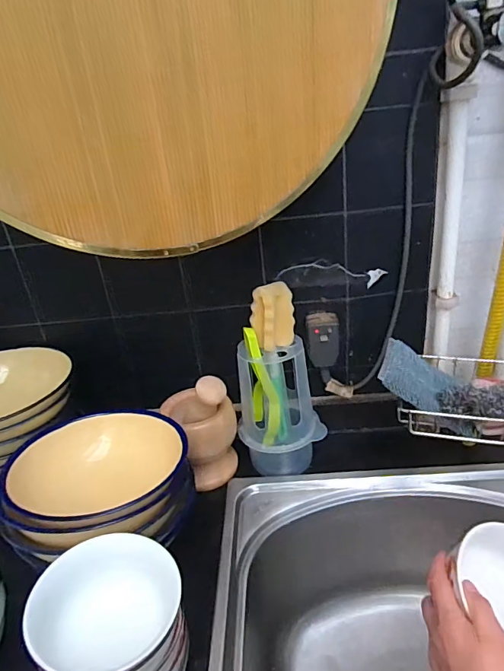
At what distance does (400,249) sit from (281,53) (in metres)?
0.279

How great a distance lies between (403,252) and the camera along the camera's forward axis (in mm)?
576

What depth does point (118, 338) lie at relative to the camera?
66.1cm

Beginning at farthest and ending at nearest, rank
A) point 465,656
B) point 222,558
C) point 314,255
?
point 314,255
point 222,558
point 465,656

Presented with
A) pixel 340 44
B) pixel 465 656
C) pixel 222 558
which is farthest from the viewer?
pixel 222 558

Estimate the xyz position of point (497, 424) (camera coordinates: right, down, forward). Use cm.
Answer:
(25.4, 9.2, 46.5)

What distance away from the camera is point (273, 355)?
0.569 m

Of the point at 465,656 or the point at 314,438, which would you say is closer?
the point at 465,656

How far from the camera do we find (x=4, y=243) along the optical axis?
589 mm

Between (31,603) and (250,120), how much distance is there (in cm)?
44.5

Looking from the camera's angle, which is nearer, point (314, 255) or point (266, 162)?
point (266, 162)

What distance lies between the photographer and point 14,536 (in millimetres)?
431

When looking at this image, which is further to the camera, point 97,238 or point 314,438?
point 314,438

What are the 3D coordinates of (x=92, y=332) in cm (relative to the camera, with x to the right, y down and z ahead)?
(-23.4, -0.5, 65.9)

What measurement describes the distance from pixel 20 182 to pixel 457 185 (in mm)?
462

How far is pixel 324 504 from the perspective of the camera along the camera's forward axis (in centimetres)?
60.6

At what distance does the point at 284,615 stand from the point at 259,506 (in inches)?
5.96

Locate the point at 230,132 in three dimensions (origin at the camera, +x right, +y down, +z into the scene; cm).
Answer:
(-2.0, -18.9, 41.9)

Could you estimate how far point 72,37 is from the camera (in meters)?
0.367

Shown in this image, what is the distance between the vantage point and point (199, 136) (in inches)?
16.35

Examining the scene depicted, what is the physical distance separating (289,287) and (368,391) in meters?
0.193

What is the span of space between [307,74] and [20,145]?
26.3 cm

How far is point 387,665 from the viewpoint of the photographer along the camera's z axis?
1.906 ft
